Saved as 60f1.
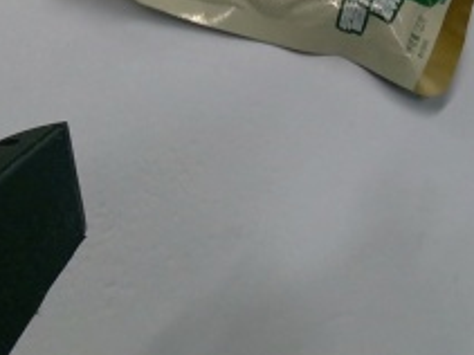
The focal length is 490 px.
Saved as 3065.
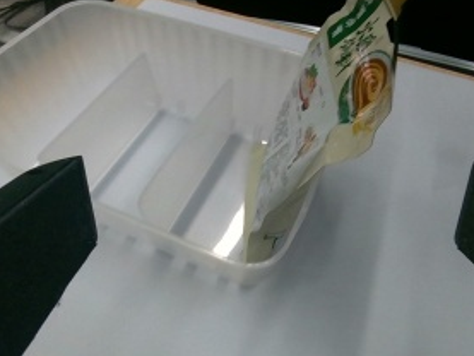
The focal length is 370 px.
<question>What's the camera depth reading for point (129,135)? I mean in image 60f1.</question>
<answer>approximately 6.8 inches</answer>
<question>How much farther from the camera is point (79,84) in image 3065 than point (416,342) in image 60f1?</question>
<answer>8.0 inches</answer>
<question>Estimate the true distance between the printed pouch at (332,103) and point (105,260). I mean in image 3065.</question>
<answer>approximately 7.4 inches</answer>
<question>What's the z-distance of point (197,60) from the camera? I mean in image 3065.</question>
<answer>approximately 11.8 inches</answer>
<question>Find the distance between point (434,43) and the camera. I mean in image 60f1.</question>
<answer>approximately 7.0 inches</answer>
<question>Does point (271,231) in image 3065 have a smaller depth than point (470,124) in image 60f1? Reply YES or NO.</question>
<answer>NO</answer>
